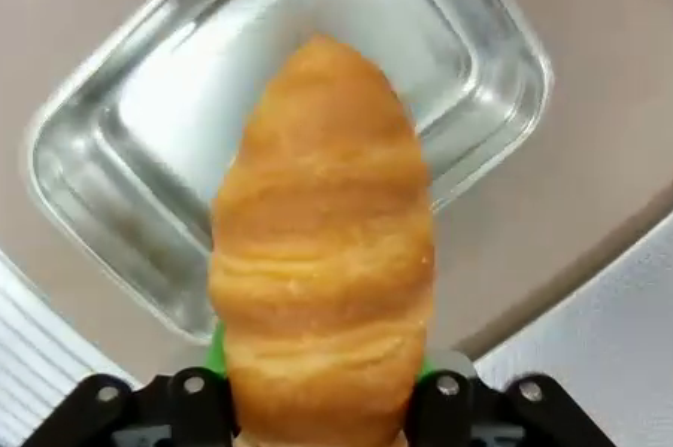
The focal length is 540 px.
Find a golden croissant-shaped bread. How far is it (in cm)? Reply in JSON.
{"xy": [321, 218], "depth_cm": 9.8}
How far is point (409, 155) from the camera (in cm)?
10.7
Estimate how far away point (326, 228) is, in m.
0.10
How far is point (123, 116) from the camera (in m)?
0.23
